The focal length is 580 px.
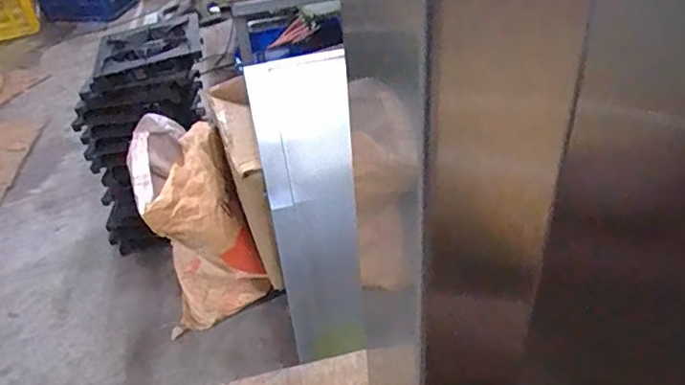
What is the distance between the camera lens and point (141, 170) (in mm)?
1357

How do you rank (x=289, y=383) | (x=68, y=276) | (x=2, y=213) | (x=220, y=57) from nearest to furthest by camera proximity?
(x=289, y=383) < (x=68, y=276) < (x=2, y=213) < (x=220, y=57)

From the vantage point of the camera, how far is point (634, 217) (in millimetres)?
232

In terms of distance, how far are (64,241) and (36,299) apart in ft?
0.80

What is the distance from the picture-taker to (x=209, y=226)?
4.314ft

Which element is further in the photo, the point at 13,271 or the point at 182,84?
the point at 13,271

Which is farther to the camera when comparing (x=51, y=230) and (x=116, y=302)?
(x=51, y=230)

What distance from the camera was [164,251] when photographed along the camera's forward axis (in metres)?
1.81

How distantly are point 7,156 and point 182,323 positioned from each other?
124.5 cm

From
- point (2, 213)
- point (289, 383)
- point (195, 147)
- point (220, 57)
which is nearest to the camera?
point (289, 383)

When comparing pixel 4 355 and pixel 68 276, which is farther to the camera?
pixel 68 276

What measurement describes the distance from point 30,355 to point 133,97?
28.99 inches

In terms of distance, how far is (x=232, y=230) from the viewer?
4.483 ft

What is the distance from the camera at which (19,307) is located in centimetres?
166.4

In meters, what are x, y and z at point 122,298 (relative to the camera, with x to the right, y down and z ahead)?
(-0.637, 0.307, 1.693)

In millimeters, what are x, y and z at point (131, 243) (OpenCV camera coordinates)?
(-649, 157, 1794)

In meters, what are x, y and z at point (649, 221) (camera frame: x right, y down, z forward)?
(0.122, 0.012, 0.231)

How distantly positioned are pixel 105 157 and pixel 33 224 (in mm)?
516

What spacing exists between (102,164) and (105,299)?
39.0cm

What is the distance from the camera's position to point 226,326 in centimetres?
158.5

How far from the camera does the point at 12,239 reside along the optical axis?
188.0cm

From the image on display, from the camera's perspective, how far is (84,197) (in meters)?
2.02

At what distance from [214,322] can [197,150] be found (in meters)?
0.51
